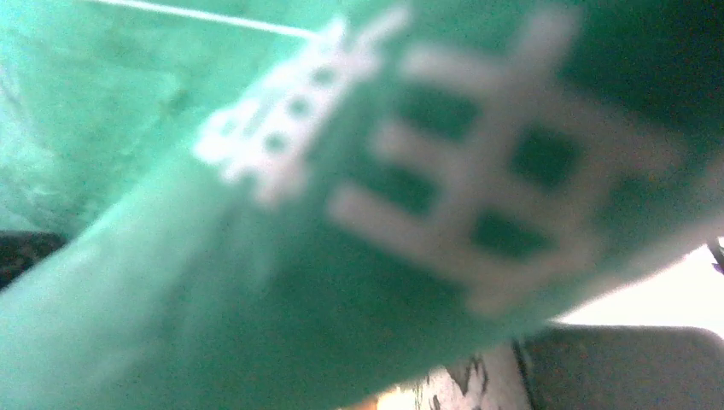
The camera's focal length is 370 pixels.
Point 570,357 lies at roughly 3 cm from the camera.
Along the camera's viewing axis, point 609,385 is 3 cm out.
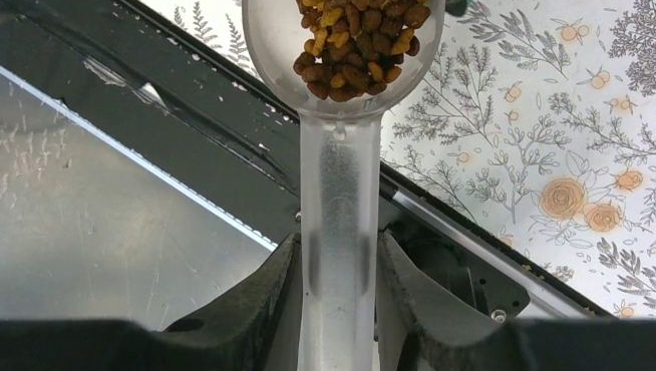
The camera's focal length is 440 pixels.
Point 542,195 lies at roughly 39 cm from the camera.
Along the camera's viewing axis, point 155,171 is 45 cm out.
